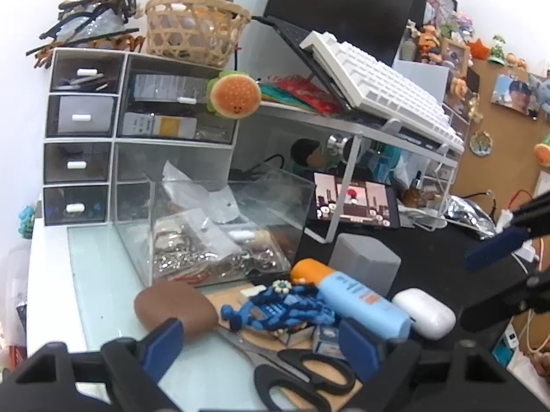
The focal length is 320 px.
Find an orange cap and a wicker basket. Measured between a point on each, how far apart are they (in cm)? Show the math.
Orange cap: at (309, 269), depth ≈ 26.5 cm
Wicker basket: at (192, 28), depth ≈ 25.7 cm
Difference in the image plane ≈ 26.0 cm
Depth difference = 26.5 - 25.7 = 0.8 cm
Straight-line distance = √(difference in the image plane² + depth difference²) = √(26.0² + 0.8²) = 26.0 cm
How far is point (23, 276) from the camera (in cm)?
35.3
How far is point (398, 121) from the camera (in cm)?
35.3
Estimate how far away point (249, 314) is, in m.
0.215
